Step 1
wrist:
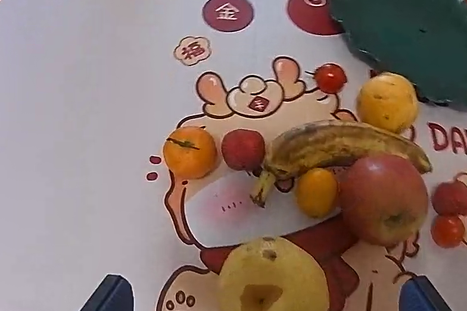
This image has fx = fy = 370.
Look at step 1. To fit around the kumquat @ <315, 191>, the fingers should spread 3.3 centimeters.
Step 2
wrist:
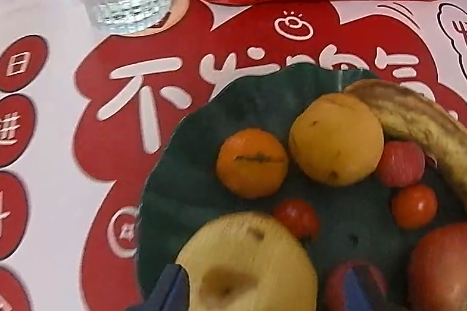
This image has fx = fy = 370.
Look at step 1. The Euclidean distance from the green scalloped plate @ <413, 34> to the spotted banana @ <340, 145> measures 21.6 centimeters.
